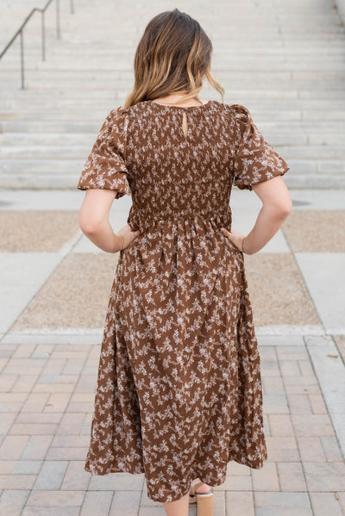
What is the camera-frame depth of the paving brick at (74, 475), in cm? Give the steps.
Edge pixels: (64, 476), (90, 476)
Physical size across the line of sight: about 11.6 cm
Apparent size = 90 - 64 = 26 px
Focal length: about 690 px
Distance from the camera = focal length * physical size / apparent size = 690 * 11.6 / 26 = 307.8 cm
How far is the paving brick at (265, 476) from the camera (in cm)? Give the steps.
Edge pixels: (268, 461), (268, 490)
Physical size across the line of sight: about 12.7 cm
Apparent size = 490 - 461 = 29 px
Distance from the camera = focal length * physical size / apparent size = 690 * 12.7 / 29 = 302.2 cm
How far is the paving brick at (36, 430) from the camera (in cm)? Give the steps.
Edge pixels: (10, 429), (56, 428)
Physical size across the line of sight: about 22.5 cm
Apparent size = sqrt((56 - 10)^2 + (429 - 428)^2) = 46 px
Distance from the camera = focal length * physical size / apparent size = 690 * 22.5 / 46 = 337.5 cm
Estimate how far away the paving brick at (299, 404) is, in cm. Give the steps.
Edge pixels: (288, 404), (310, 404)
Physical size across the line of sight: about 11.4 cm
Apparent size = 310 - 288 = 22 px
Distance from the camera = focal length * physical size / apparent size = 690 * 11.4 / 22 = 357.5 cm
